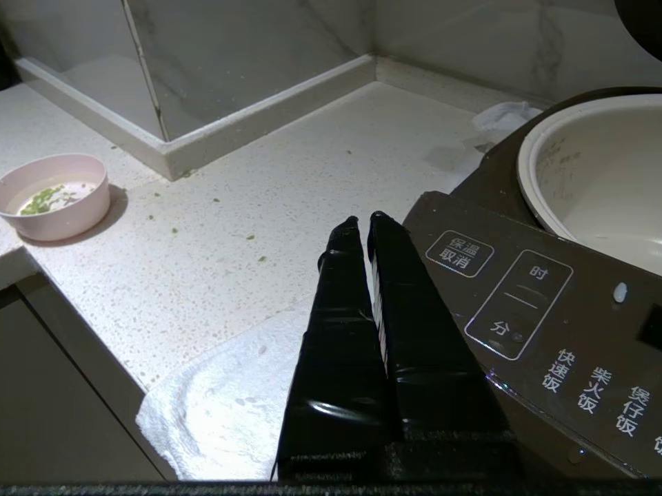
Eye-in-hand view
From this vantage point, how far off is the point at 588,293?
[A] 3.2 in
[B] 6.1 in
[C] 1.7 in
[B] 6.1 in
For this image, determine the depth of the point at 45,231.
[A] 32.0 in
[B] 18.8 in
[B] 18.8 in
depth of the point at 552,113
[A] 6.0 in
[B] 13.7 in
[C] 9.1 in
[B] 13.7 in
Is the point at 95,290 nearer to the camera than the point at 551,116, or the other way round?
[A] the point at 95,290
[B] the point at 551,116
[B] the point at 551,116
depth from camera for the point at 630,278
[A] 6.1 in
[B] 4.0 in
[A] 6.1 in
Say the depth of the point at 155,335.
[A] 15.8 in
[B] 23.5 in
[A] 15.8 in
